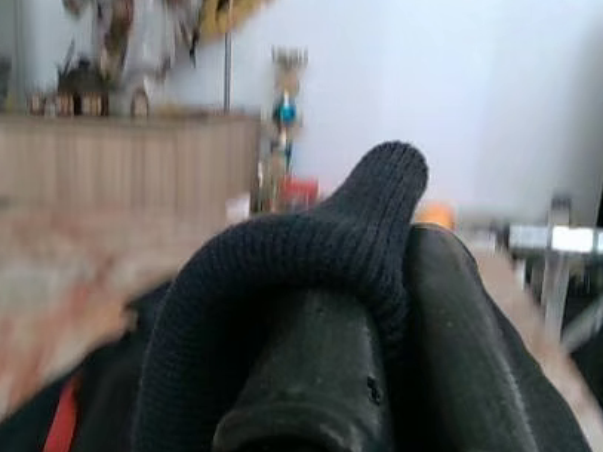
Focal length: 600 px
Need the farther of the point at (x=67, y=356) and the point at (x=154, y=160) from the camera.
point at (x=154, y=160)
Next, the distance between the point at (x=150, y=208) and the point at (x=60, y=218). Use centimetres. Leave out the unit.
15.9
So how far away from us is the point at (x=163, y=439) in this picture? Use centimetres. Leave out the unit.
7.6
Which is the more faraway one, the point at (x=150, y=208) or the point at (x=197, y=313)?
point at (x=150, y=208)
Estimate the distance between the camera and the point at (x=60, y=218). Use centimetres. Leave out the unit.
95.4
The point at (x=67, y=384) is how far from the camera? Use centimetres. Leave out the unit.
36.9
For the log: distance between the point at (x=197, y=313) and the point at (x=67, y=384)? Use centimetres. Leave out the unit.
33.8
